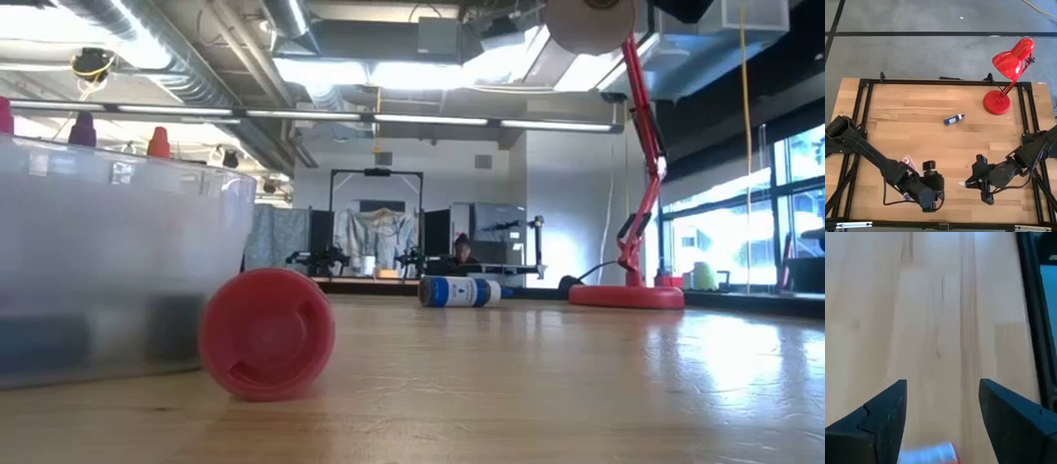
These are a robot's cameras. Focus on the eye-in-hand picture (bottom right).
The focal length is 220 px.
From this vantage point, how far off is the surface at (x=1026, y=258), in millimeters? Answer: The camera is 354 millimeters from the surface at (x=1026, y=258).
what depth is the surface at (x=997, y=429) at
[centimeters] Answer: Around 8.7 centimeters.
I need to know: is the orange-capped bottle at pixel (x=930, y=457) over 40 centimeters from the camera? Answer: No
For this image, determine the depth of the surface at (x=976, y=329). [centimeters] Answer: Approximately 30.3 centimeters.
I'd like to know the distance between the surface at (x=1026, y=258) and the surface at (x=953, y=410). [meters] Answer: That's roughly 0.265 meters.
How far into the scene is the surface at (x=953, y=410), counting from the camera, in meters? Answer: Roughly 0.257 meters from the viewpoint.
